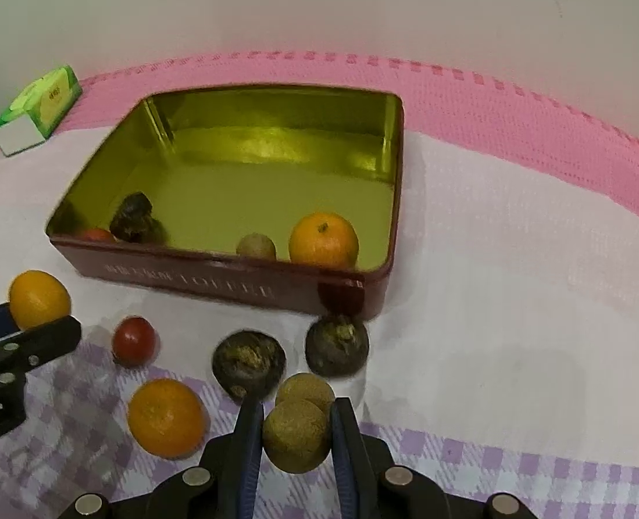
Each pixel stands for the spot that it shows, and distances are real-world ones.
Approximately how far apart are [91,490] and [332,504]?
0.144 metres

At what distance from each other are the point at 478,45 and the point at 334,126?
0.760ft

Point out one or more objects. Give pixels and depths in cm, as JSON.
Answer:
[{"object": "red fruit", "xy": [133, 340], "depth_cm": 18.2}, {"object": "tan round fruit", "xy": [296, 436], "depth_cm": 9.9}, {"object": "table", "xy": [559, 301], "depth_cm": 21.0}]

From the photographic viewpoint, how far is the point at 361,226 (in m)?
0.246

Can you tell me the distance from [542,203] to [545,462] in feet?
0.674

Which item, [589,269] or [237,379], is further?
[589,269]

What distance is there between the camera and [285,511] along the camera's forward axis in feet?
0.482

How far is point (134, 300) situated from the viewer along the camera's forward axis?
0.221 meters

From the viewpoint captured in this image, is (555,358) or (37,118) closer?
(555,358)

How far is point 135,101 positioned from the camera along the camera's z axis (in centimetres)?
38.6

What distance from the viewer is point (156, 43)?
0.419 meters

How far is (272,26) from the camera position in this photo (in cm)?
38.7

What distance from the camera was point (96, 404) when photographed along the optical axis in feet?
0.587

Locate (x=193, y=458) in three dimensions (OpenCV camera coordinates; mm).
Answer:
(-68, 106, 165)

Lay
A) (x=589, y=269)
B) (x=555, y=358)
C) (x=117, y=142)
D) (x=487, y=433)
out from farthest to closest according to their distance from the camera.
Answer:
(x=117, y=142) → (x=589, y=269) → (x=555, y=358) → (x=487, y=433)

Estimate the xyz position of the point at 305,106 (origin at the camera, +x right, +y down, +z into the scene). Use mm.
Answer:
(-10, -132, 289)

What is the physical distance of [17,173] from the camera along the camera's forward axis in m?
0.342

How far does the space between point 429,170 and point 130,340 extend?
0.819 feet
